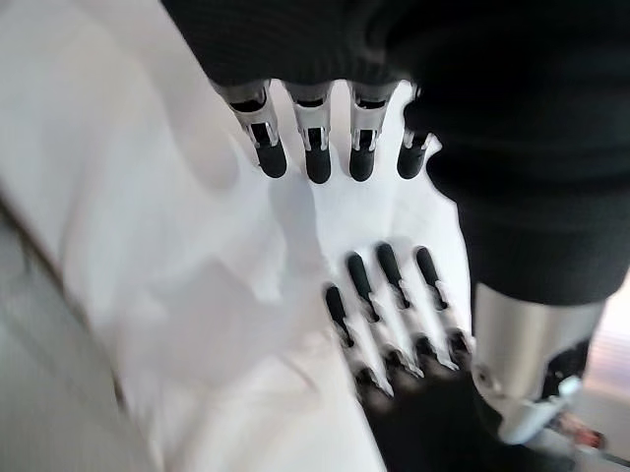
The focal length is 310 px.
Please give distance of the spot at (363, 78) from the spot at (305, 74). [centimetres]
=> 1.4
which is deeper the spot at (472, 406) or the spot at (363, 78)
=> spot at (472, 406)
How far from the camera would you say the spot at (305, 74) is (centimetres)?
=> 7.3
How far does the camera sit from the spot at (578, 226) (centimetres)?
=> 5.5
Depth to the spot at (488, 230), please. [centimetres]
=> 6.6
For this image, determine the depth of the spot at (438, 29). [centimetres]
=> 5.0
